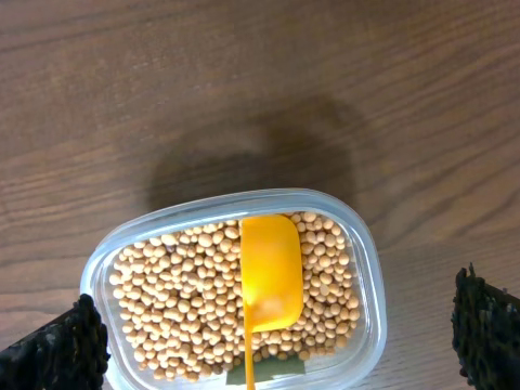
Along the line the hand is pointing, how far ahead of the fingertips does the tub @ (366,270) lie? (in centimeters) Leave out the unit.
8.3
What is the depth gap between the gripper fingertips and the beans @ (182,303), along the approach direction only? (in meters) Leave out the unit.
0.088
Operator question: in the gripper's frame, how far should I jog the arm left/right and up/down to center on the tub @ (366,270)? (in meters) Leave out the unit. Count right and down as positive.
+0.054, +0.045
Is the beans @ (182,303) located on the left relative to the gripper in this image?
Yes
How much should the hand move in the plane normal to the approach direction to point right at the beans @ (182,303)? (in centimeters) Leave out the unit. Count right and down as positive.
-4.9, +7.3
